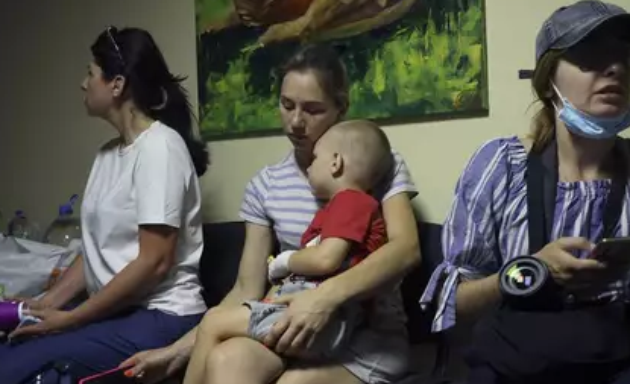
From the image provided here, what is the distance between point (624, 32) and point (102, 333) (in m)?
1.38

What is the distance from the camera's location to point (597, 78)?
146 centimetres

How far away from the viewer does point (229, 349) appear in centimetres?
159

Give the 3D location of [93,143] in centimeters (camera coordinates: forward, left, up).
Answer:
(305, 86, 19)

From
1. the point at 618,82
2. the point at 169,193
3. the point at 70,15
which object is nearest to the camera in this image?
the point at 618,82

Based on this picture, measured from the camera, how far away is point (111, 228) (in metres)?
2.12

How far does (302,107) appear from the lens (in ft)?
5.99

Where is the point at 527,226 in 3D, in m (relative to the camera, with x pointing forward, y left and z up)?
(1.56, -0.41, -0.07)

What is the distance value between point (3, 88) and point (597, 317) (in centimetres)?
296

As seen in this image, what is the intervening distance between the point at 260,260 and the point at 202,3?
1005 mm

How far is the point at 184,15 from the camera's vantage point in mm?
2647

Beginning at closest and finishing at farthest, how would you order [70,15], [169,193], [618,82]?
[618,82]
[169,193]
[70,15]

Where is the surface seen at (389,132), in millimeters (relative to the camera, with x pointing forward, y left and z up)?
(2150, -200, 159)

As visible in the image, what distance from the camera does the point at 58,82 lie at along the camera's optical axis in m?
3.20

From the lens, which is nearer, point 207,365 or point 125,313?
point 207,365

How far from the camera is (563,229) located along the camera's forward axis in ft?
5.04

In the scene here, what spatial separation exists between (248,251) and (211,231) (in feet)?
1.15

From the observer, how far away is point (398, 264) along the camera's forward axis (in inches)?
65.1

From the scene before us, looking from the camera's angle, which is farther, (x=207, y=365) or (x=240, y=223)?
(x=240, y=223)

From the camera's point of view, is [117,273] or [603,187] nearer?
[603,187]

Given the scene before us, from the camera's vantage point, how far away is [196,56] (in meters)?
2.60

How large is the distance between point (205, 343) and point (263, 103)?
0.94 metres

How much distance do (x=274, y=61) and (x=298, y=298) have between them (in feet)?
3.18
